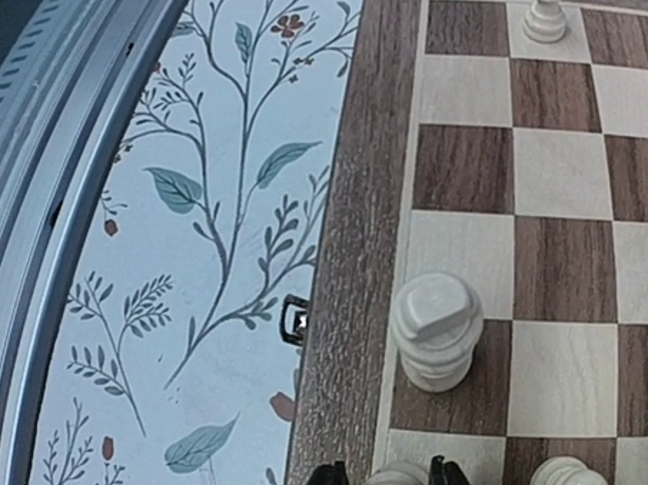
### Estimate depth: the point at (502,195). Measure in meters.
Approximately 0.134 meters.

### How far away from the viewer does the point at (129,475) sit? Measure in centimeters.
15.0 centimeters from the camera.

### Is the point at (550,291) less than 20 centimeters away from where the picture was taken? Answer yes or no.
yes

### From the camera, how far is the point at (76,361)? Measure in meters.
About 0.171 meters.

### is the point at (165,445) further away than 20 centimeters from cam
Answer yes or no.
no

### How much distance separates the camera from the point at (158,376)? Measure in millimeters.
The depth is 162 millimeters.

